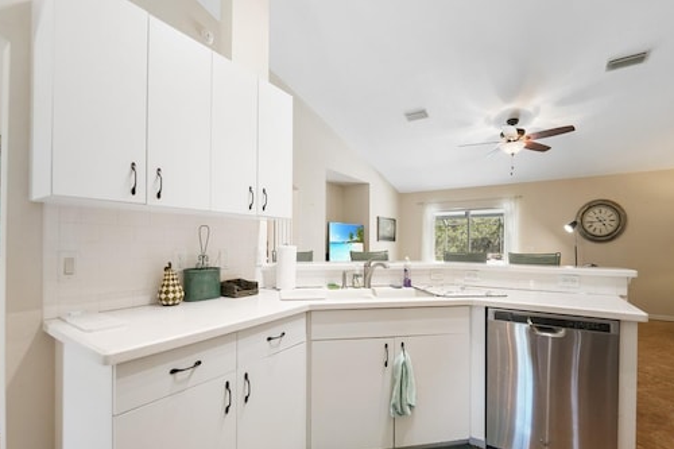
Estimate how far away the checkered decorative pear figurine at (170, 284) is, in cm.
168.3
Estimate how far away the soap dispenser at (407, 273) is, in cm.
246.9
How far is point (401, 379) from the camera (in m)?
1.757
